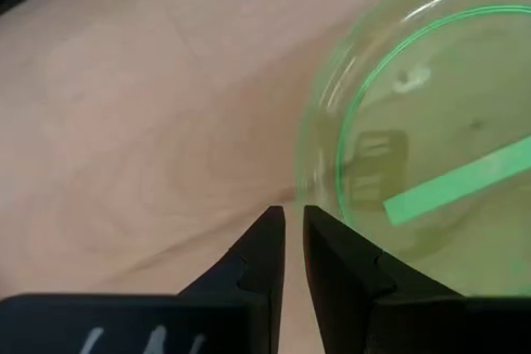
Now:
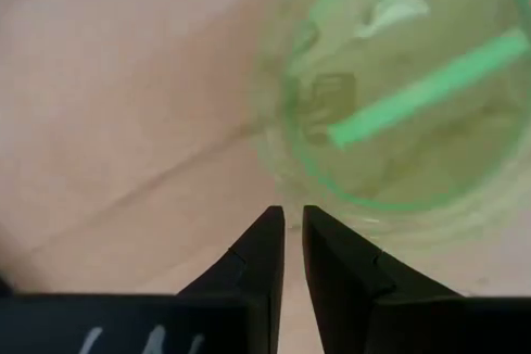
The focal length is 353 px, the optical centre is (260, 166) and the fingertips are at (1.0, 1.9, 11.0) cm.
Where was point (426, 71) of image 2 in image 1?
[496, 139]
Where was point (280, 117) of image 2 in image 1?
[328, 182]
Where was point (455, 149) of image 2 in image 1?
[528, 228]
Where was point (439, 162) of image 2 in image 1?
[507, 237]
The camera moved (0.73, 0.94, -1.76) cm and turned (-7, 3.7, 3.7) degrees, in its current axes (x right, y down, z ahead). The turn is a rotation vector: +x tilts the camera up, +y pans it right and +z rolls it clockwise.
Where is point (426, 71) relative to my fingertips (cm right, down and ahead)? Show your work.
Same point in image 1: (496, 139)
Lens distortion: small
Without the rotation = (496, 139) rotated by (7, -3.7, -3.7) degrees = (465, 83)
Disparity in x = 465 - 426 = 39 px
Pixels from centre = 465 - 260 = 205 px
Depth = (focal length * move right - pixels from centre * move ahead) / disparity = (353 * 0.73 - 205 * (-1.76)) / 39 = (257.69 - (-360.8)) / 39 = 618.49 / 39 = 15.9 cm
Right of the camera = (x - centre x) * depth / focal length = (426 - 260) * 15.9 / 353 = 7.5 cm
Down from the camera = (y - centre y) * depth / focal length = (71 - 166) * 15.9 / 353 = -4.3 cm
Offset = (right, down, depth) - fingertips = (7.5, -4.3, 15.9) - (1.0, 1.9, 11.0) = (6.5, -6.2, 4.9) cm
Would the fingertips close on that exact spot? no
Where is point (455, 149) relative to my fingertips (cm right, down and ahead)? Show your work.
Same point in image 1: (528, 228)
Lens distortion: small
Without the rotation = (528, 228) rotated by (7, -3.7, -3.7) degrees = (493, 167)
Disparity in x = 493 - 455 = 38 px
Pixels from centre = 493 - 260 = 233 px
Depth = (focal length * move right - pixels from centre * move ahead) / disparity = (353 * 0.73 - 233 * (-1.76)) / 38 = (257.69 - (-410.08)) / 38 = 667.77 / 38 = 17.6 cm
Right of the camera = (x - centre x) * depth / focal length = (455 - 260) * 17.6 / 353 = 9.7 cm
Down from the camera = (y - centre y) * depth / focal length = (149 - 166) * 17.6 / 353 = -0.8 cm
Offset = (right, down, depth) - fingertips = (9.7, -0.8, 17.6) - (1.0, 1.9, 11.0) = (8.7, -2.7, 6.6) cm
Would the fingertips close on that exact spot? no
